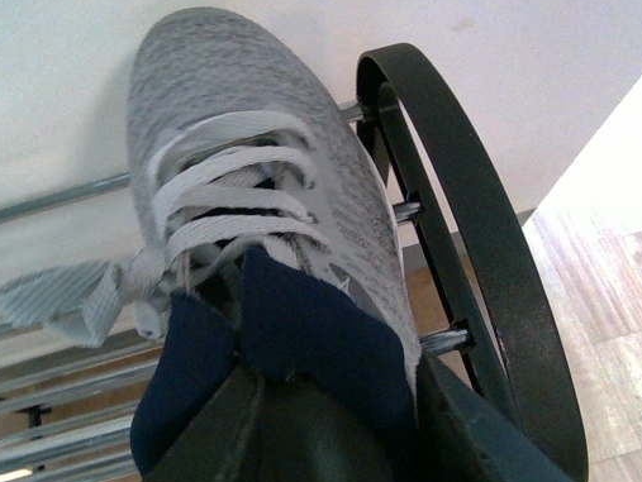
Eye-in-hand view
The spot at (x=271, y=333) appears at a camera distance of 0.089 m.
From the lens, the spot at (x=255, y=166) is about 0.139 m away.
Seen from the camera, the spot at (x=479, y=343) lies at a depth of 0.155 m.
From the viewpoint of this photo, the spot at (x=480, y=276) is 0.143 m away.
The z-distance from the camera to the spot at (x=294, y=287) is 0.094 m.
